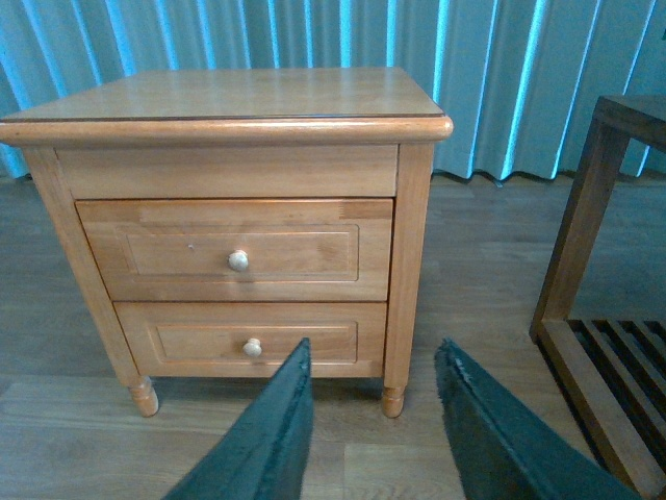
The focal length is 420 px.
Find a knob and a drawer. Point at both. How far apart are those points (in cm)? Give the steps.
Knob: at (253, 346), depth ≈ 57.4 cm
Drawer: at (177, 339), depth ≈ 59.0 cm
Gap in the image plane ≈ 11.2 cm
Depth gap = 59.0 − 57.4 = 1.6 cm
Total distance = √(gap in the image plane² + depth gap²) = √(11.2² + 1.6²) = 11.3 cm
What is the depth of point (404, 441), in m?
0.648
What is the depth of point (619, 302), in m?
0.919
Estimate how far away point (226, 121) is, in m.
0.421
